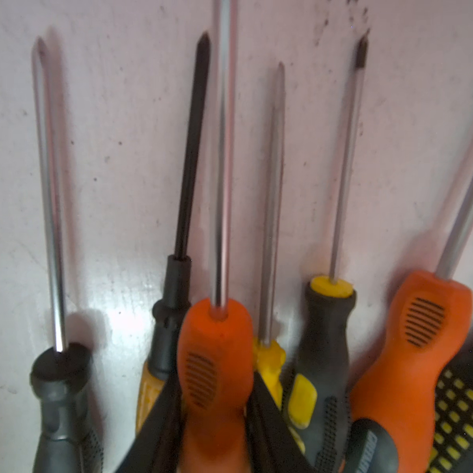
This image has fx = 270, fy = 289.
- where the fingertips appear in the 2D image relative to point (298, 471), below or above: above
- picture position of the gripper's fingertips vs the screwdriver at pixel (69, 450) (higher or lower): higher
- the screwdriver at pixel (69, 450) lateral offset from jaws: 6 cm left
